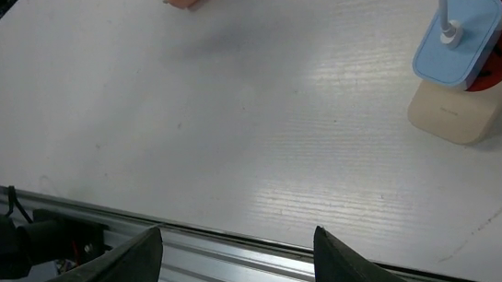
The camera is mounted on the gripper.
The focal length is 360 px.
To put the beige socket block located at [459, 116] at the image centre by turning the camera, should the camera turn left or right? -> right
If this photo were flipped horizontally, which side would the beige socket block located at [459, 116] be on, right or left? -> left
